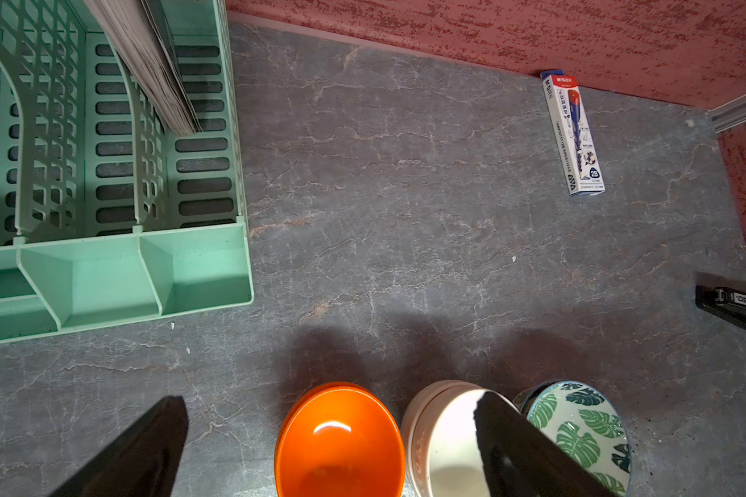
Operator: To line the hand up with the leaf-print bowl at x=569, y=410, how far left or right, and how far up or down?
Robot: 0.271 meters right, 0.228 meters down
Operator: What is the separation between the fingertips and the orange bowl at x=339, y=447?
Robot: 0.247 meters
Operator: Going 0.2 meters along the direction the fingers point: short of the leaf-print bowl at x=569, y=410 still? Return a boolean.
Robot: false
